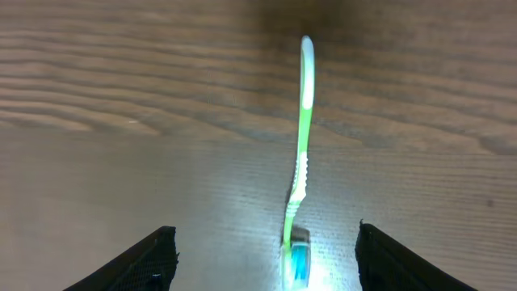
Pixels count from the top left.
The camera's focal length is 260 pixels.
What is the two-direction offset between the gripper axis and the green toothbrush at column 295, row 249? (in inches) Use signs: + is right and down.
[1.1, 3.6]
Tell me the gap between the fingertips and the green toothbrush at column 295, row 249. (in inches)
4.8
